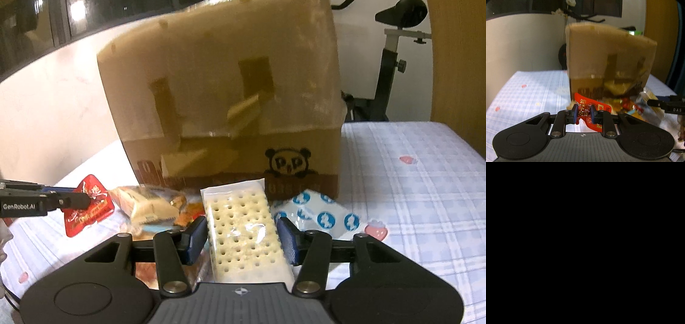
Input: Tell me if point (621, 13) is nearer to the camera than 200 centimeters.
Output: yes
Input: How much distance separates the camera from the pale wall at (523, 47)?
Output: I'd estimate 86.6 centimeters.
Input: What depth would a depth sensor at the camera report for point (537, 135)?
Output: Looks like 5.4 centimeters.
